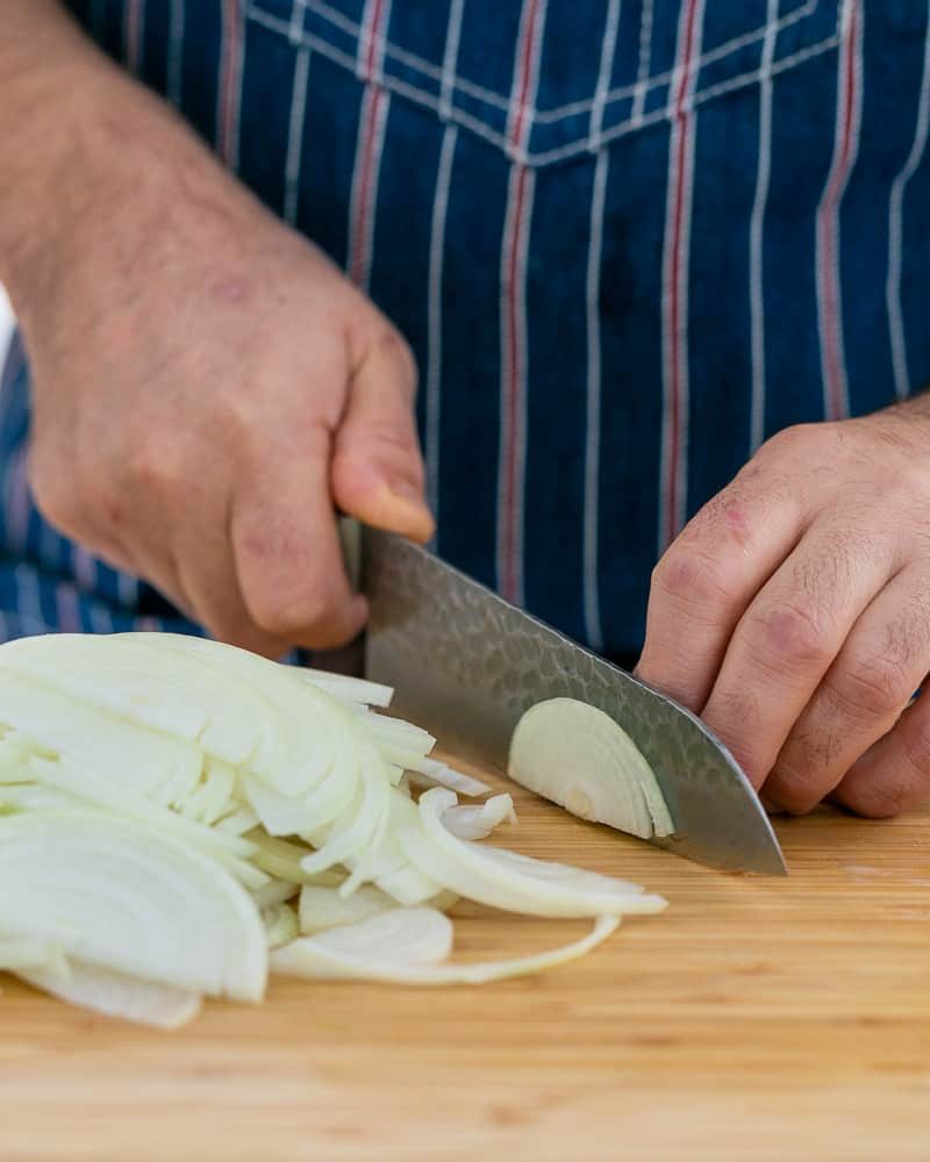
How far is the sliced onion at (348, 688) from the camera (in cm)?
74.5
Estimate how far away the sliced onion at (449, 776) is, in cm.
74.3
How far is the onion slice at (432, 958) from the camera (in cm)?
64.0
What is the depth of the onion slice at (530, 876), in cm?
66.6
